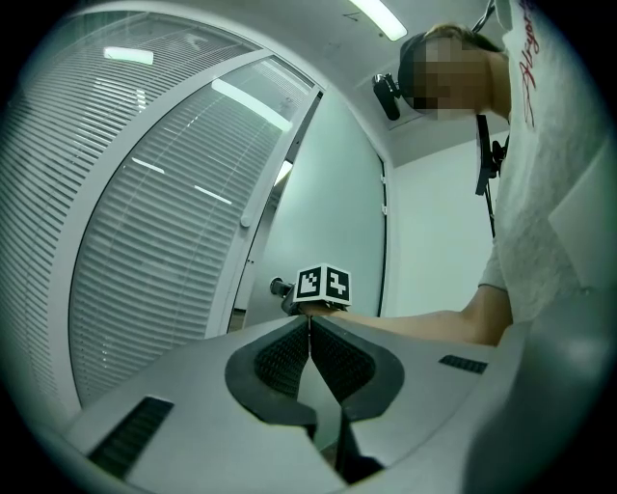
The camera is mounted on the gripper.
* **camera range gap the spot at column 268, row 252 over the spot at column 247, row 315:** 7 centimetres
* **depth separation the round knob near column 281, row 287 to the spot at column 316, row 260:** 23 centimetres
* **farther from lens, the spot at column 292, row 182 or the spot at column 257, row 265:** the spot at column 292, row 182
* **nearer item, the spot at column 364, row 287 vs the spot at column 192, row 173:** the spot at column 192, row 173
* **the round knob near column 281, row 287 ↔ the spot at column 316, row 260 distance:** 25 centimetres
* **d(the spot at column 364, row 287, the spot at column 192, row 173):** 88 centimetres
